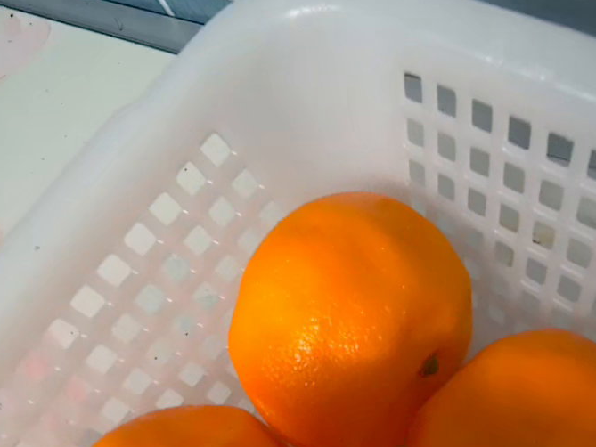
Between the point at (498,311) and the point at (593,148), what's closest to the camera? The point at (593,148)
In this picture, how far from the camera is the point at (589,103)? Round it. 13 cm
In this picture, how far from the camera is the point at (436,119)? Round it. 16 cm
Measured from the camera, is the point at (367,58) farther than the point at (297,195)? No
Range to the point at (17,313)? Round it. 15 cm
